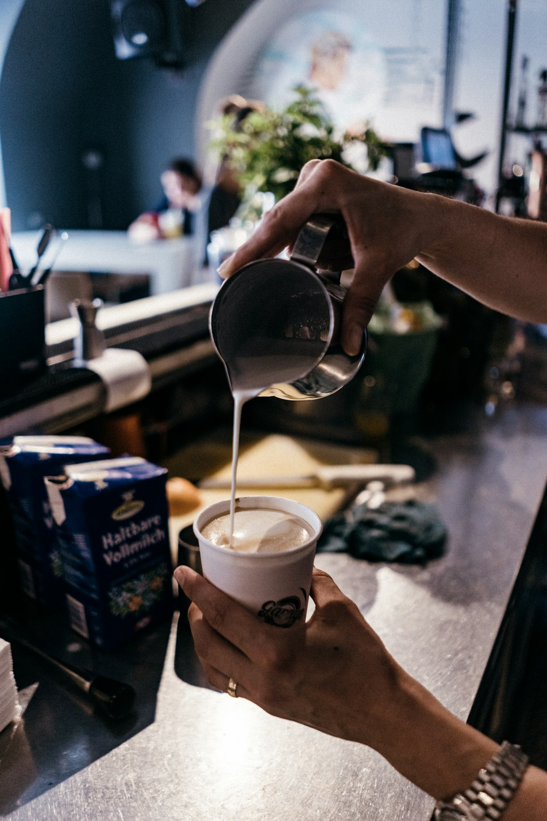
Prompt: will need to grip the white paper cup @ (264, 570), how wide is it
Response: 8.2 centimetres

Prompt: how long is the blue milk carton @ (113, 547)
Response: 16.5 centimetres

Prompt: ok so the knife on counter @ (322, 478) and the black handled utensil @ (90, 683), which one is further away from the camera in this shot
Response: the knife on counter

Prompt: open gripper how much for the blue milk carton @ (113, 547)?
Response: 9.6 centimetres

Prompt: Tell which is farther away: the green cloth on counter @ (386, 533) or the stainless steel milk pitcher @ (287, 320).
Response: the green cloth on counter

